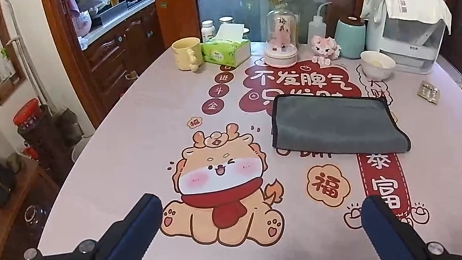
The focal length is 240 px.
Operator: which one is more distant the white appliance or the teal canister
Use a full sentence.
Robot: Of the two, the white appliance and the teal canister, the farther is the teal canister.
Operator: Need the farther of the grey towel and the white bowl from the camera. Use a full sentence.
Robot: Checking the grey towel against the white bowl, the farther from the camera turns out to be the white bowl.
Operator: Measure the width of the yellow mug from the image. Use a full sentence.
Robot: The width across the yellow mug works out to 8.7 centimetres.
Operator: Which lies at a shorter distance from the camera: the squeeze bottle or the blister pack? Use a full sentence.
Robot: From the camera's viewpoint, the closer of the squeeze bottle and the blister pack is the blister pack.
